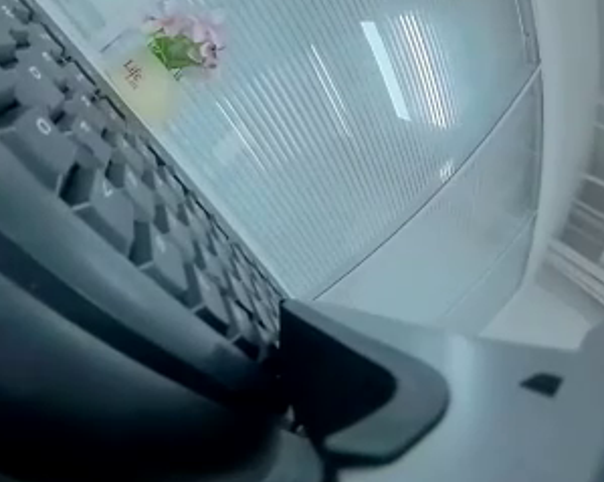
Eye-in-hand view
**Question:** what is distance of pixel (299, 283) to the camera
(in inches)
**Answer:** ~42.1 in.

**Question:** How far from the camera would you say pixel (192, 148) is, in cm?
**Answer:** ~63.6 cm.

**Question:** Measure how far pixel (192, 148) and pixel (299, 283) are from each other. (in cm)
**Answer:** ~59.9 cm.

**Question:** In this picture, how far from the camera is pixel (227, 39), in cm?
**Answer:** ~54.0 cm.

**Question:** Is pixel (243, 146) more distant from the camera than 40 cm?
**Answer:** Yes.

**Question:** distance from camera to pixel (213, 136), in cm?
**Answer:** ~64.6 cm.

